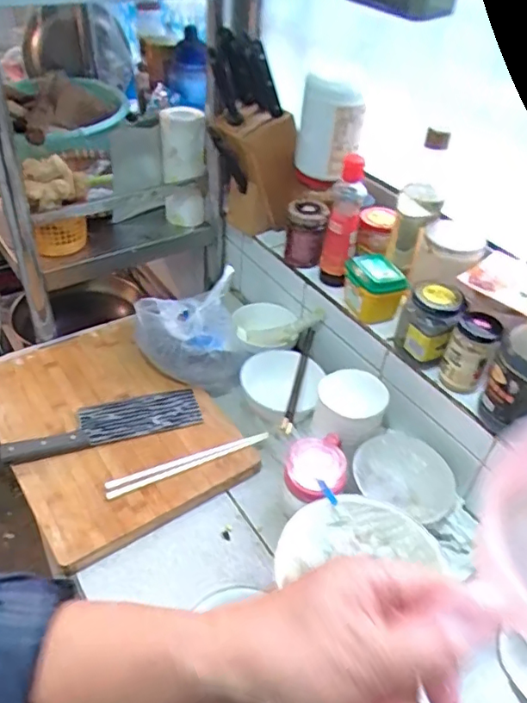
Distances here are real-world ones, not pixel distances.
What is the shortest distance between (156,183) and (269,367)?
425 mm

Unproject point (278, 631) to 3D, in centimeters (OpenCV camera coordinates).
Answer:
(0.7, 13.4, 26.4)

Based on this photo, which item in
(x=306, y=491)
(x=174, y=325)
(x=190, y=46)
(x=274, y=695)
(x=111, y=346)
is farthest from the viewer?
(x=190, y=46)

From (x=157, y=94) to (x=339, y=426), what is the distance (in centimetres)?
74.4

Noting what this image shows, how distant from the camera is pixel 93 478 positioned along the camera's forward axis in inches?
29.41

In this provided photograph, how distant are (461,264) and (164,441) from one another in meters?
0.482

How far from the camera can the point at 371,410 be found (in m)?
0.767

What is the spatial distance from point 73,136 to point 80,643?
0.944 meters

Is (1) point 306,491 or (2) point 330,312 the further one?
(2) point 330,312

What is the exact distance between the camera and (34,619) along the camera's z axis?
0.269 meters

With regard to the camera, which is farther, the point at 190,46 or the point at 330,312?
the point at 190,46

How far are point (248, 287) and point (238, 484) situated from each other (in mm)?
444

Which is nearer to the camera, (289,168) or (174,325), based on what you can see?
(174,325)

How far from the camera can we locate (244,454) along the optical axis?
31.02 inches

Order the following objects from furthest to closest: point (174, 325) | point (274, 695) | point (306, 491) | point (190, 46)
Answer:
1. point (190, 46)
2. point (174, 325)
3. point (306, 491)
4. point (274, 695)

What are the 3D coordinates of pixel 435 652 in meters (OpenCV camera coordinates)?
(0.082, 0.144, 0.265)

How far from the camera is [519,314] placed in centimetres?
70.2

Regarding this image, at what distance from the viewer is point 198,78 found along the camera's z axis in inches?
41.50

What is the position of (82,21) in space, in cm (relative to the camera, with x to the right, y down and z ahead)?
(-35.5, -64.7, 108.2)

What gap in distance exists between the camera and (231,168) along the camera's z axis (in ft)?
3.139

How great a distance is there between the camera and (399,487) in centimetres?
74.8

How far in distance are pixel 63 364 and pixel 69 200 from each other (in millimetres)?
263

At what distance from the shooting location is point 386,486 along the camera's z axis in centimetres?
74.9
